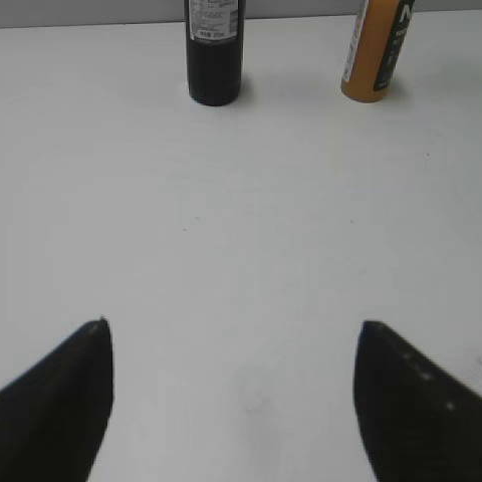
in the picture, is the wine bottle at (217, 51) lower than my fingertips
no

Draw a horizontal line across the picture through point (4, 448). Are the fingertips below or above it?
above

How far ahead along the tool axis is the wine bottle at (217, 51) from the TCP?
44.4 cm

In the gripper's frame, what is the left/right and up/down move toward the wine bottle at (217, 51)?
1.3 cm to the left and 6.4 cm up

